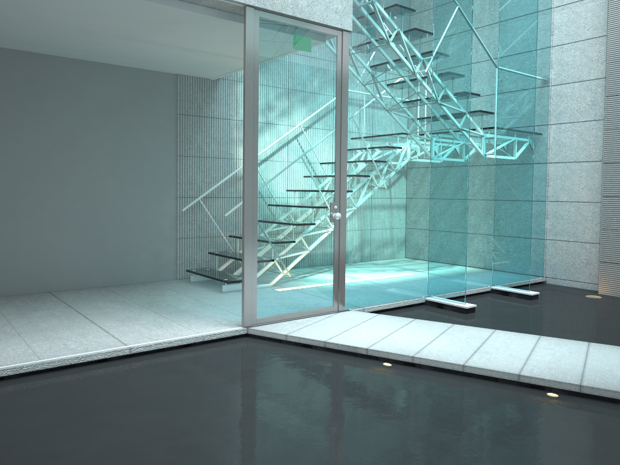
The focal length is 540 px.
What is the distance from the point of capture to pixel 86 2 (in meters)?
3.23

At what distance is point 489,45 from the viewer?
4952 mm

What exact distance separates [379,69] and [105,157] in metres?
2.55

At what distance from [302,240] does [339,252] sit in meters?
0.35

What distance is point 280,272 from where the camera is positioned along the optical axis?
3.62 m

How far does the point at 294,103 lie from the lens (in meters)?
3.64

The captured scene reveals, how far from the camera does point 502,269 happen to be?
5.04 m

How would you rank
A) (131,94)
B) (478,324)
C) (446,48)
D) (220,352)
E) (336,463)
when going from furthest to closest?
(131,94), (446,48), (478,324), (220,352), (336,463)

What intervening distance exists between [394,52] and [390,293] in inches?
75.0

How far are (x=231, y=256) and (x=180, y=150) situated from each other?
117 cm

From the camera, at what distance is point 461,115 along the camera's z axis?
4.26m

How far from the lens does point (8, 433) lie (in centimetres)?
206

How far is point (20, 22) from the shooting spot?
143 inches

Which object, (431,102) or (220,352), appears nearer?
(220,352)

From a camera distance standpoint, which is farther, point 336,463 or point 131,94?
point 131,94

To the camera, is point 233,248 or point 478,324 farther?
point 233,248

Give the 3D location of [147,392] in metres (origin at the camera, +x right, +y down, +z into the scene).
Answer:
(-0.76, 0.83, 2.50)

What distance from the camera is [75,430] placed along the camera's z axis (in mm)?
2090

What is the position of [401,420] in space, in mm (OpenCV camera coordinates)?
(377, 855, 2221)

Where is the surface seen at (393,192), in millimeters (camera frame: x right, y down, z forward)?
(665, -167, 4257)

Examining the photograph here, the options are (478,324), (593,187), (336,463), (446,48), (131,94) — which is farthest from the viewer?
(593,187)

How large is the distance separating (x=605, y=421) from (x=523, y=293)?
2.67 m

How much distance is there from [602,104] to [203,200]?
403cm
